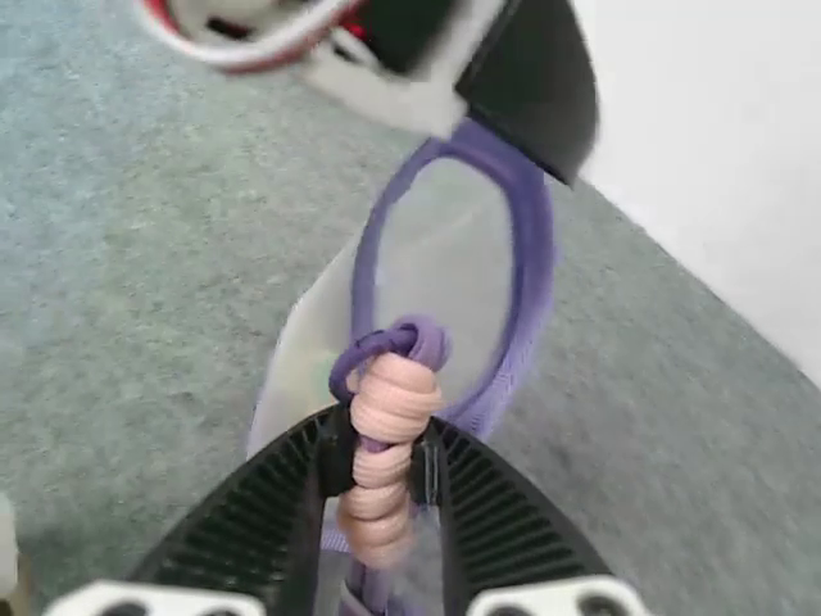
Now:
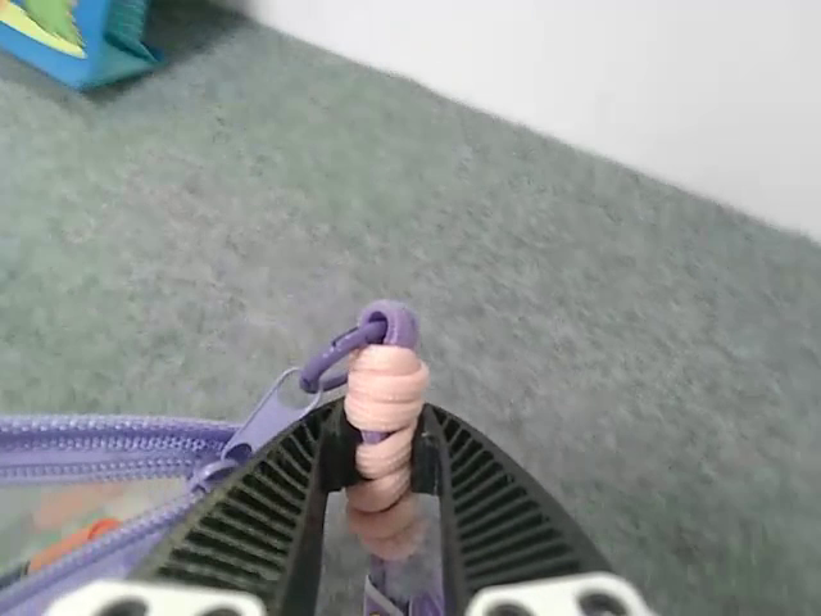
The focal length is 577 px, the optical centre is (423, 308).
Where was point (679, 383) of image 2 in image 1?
[709, 481]
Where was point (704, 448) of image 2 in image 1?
[715, 541]
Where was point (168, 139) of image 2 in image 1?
[356, 122]
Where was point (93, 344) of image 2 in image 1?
[249, 247]
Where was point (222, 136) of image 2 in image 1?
[398, 138]
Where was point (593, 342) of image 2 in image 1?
[647, 418]
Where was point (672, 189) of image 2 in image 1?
[750, 329]
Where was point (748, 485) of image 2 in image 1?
[742, 586]
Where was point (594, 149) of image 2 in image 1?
[694, 271]
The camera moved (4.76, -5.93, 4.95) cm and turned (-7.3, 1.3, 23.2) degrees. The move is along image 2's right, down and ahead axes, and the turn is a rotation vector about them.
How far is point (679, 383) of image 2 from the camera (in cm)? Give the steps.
Same point in image 1: (709, 481)
Lens distortion: small
With the camera's turn undone = (709, 481) rotated by (7.3, -1.3, -23.2) degrees = (718, 285)
Parallax in y = 285 − 383 = -98 px
Pixels from centre = 285 − 308 = -23 px
Depth = (focal length × move down − pixels from centre × move ahead) / parallax = (577 × (-5.93) − (-23) × 4.95) / (-98) = (-3421.61 − (-113.85)) / (-98) = -3307.76 / (-98) = 33.8 cm
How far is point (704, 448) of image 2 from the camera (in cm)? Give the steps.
Same point in image 1: (715, 541)
Lens distortion: small
With the camera's turn undone = (715, 541) rotated by (7.3, -1.3, -23.2) degrees = (742, 335)
Parallax in y = 335 − 448 = -113 px
Pixels from centre = 335 − 308 = 27 px
Depth = (focal length × move down − pixels from centre × move ahead) / parallax = (577 × (-5.93) − 27 × 4.95) / (-113) = (-3421.61 − 133.65) / (-113) = -3555.26 / (-113) = 31.5 cm
